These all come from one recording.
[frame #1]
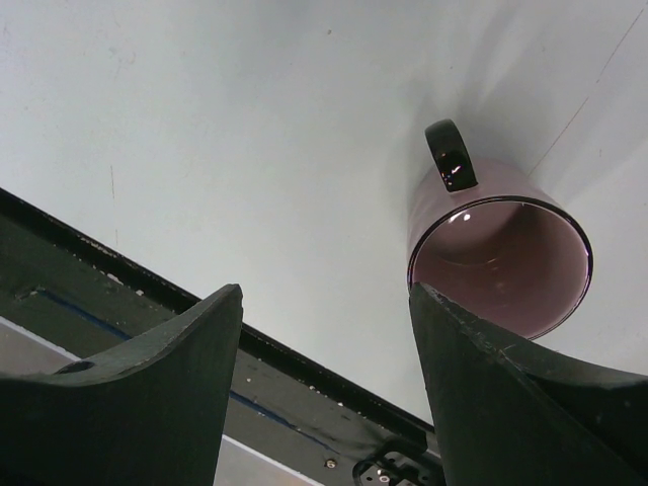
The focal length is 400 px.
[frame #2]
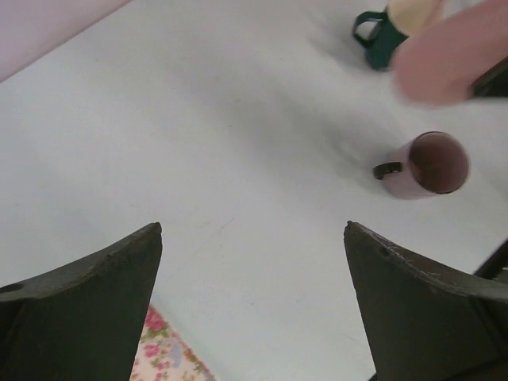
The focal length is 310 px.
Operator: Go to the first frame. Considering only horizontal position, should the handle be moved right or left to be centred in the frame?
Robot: Left
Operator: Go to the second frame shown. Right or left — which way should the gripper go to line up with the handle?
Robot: Right
